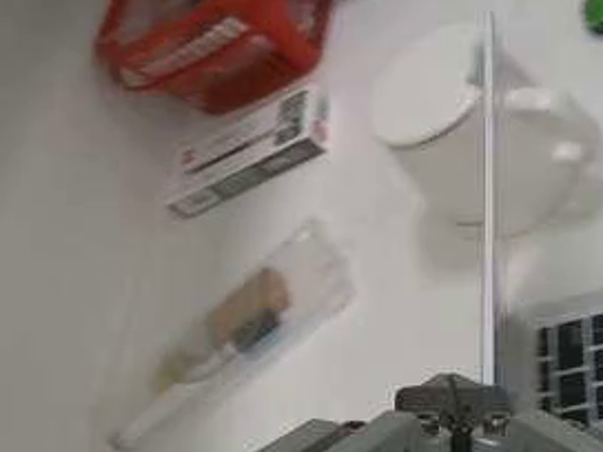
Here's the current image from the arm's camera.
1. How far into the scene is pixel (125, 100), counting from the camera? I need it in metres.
0.775 m
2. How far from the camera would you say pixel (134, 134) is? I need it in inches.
30.4 in
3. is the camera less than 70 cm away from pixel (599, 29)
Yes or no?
yes
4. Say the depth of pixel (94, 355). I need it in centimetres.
67.8 cm
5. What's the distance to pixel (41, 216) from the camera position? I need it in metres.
0.670 m
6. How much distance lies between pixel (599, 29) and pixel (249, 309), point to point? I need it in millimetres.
295 mm
